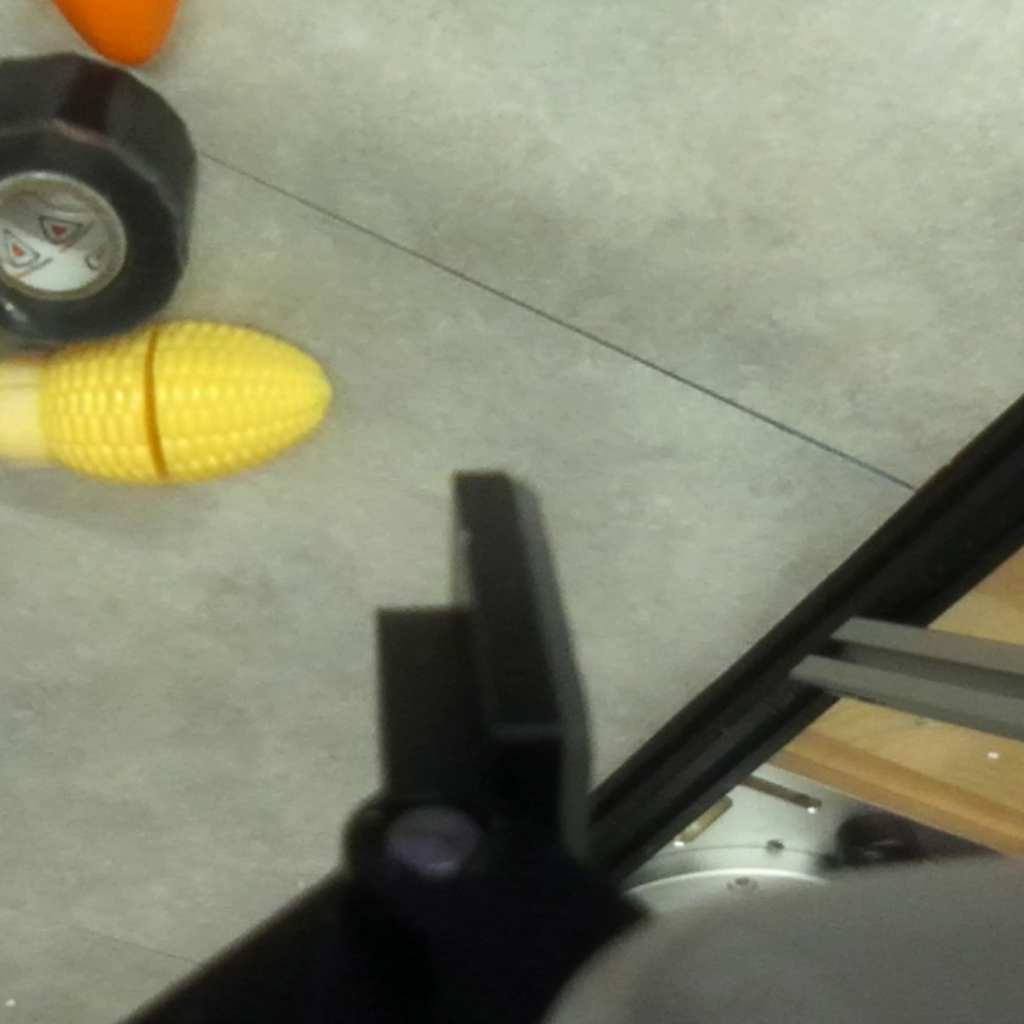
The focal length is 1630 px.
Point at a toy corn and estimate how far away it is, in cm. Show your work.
Position in the image: (169, 408)
Edges: (157, 325), (157, 482)
Size in pixels = 482 − 325 = 157 px
True size ≈ 3.7 cm
Distance from the camera = focal length × true size / size in pixels = 1630 × 3.7 / 157 = 38.4 cm
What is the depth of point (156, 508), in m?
0.436
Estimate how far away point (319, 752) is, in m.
0.508
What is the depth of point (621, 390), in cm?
40.3
